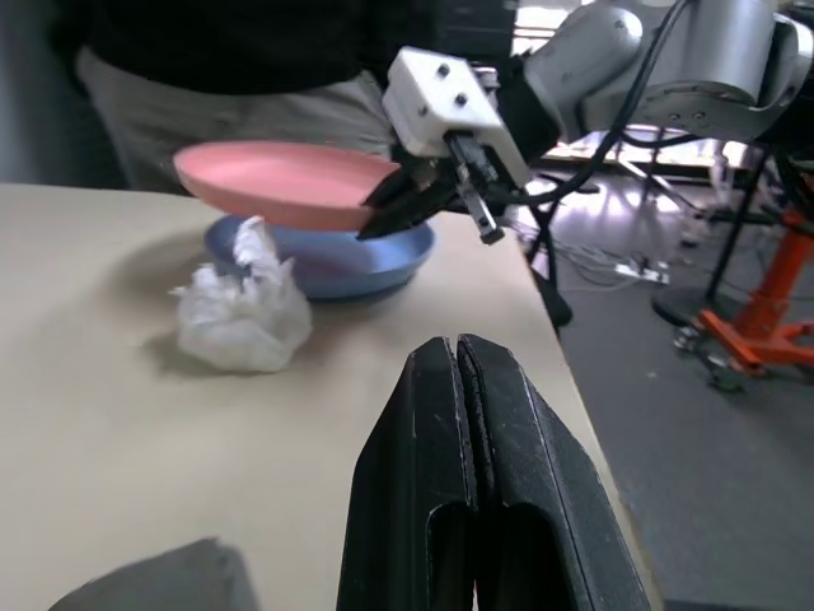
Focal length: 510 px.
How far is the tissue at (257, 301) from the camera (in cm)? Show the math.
Real span ≈ 7.5 cm
Opposite edges: (200, 358), (292, 268)
Span in pixels = √((292 − 200)² + (358 − 268)²) = 129 px
Distance from the camera = focal length × real span / span in pixels = 510 × 7.5 / 129 = 29.7 cm
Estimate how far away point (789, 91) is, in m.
0.26
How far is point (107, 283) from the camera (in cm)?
37.7
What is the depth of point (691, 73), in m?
0.26
